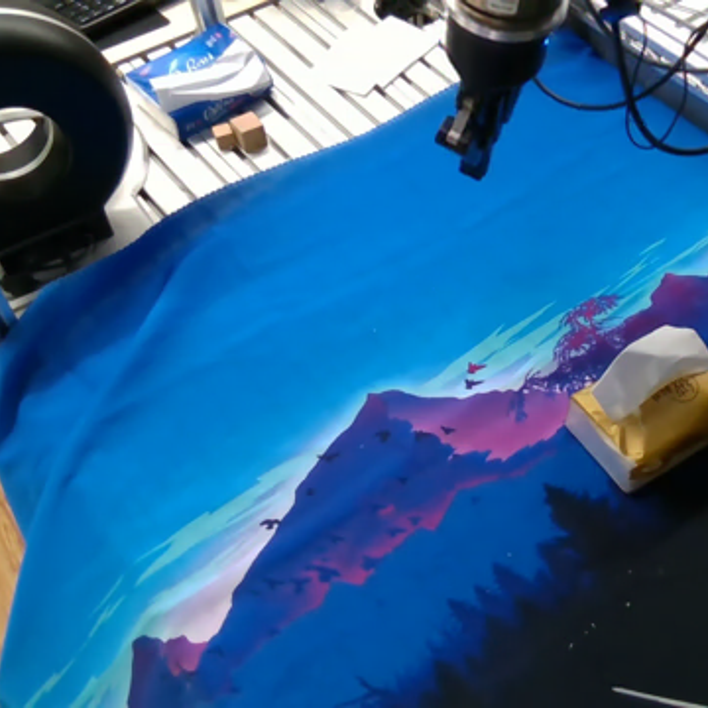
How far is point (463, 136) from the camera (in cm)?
67.1
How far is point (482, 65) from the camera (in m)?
0.642
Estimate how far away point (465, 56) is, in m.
0.643
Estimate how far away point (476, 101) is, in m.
0.665
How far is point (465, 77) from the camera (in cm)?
65.6
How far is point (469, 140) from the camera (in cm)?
67.8
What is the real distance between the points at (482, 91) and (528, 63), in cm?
3.9
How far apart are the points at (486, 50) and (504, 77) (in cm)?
2.6
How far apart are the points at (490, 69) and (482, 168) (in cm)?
12.9
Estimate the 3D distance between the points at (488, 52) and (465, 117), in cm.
5.6
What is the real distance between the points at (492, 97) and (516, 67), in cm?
4.3
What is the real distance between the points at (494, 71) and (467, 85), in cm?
2.6
